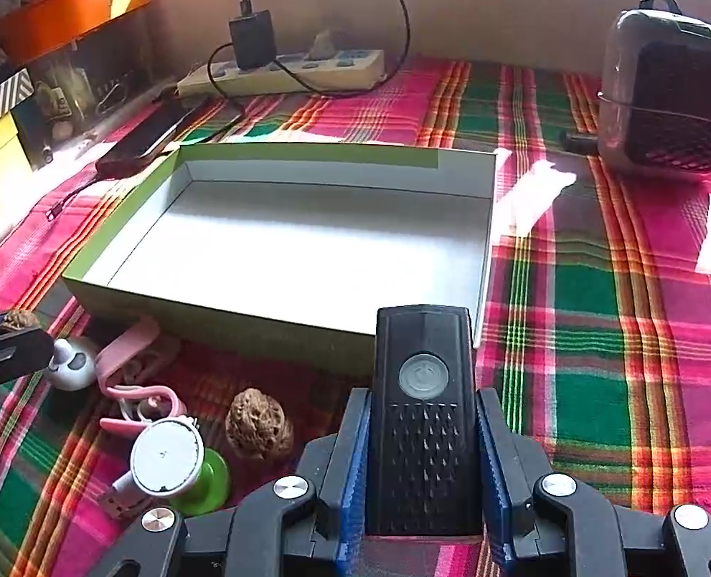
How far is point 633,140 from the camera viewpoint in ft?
0.851

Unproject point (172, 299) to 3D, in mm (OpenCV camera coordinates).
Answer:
(-88, 5, 199)

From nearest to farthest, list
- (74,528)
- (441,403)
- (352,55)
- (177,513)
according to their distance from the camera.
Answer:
(177,513) < (441,403) < (74,528) < (352,55)

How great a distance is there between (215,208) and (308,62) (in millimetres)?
261

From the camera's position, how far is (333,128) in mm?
378

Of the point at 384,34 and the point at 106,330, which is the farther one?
the point at 384,34

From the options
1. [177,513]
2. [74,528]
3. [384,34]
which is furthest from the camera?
[384,34]

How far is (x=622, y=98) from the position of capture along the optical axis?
0.814ft

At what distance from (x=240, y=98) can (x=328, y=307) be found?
361mm

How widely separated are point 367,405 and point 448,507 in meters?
0.033

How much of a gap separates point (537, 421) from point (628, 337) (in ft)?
0.232

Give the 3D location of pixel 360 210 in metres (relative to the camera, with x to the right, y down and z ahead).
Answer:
(0.003, -0.051, 0.283)

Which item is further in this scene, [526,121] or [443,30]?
[443,30]

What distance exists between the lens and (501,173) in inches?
12.00

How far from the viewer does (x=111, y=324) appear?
24.6 centimetres

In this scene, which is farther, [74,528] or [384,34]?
[384,34]

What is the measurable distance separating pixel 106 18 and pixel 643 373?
2.237 ft

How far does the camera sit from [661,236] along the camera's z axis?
0.241 metres

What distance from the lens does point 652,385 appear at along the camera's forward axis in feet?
0.566

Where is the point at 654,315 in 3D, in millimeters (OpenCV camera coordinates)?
(162, 15, 200)

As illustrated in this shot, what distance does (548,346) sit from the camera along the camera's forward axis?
19.8 cm

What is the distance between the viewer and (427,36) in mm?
490

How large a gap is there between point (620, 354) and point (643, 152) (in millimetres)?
174
